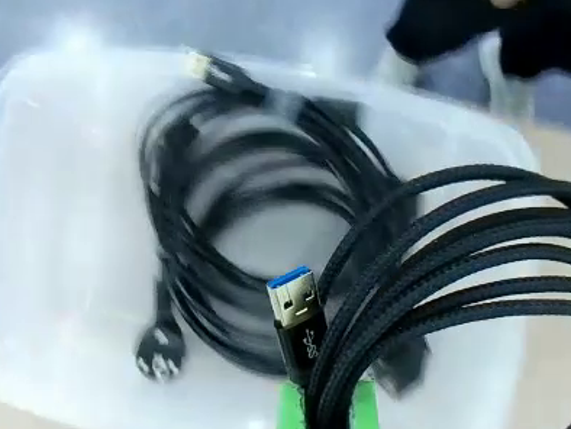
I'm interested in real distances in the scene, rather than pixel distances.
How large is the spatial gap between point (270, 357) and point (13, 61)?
134.9cm

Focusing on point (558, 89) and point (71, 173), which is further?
point (558, 89)

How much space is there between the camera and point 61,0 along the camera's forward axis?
1.32 metres

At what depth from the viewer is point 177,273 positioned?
13.89 inches

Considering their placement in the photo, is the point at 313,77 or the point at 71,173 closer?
the point at 313,77

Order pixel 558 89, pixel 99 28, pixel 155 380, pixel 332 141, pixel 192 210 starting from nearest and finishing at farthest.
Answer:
pixel 332 141, pixel 155 380, pixel 192 210, pixel 558 89, pixel 99 28

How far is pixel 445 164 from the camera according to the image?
0.35 meters

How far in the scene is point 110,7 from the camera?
1.31m

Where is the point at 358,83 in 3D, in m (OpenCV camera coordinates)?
(0.039, -0.073, 0.282)

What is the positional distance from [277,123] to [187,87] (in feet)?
0.25

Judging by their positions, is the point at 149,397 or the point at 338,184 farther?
the point at 338,184

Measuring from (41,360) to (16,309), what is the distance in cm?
3.9

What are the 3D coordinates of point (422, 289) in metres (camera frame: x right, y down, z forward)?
(0.035, 0.019, 0.129)

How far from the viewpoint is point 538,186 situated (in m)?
0.13

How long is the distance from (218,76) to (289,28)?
1092mm

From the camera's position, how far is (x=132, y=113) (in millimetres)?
375

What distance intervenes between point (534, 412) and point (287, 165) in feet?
0.93

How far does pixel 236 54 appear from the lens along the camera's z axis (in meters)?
1.29

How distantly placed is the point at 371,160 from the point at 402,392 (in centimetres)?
17.0

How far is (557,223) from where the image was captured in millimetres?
126

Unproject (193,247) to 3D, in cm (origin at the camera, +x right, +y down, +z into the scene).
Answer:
(-6.1, 2.1, 34.4)

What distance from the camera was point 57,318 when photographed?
380 millimetres

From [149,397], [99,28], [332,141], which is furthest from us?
[99,28]
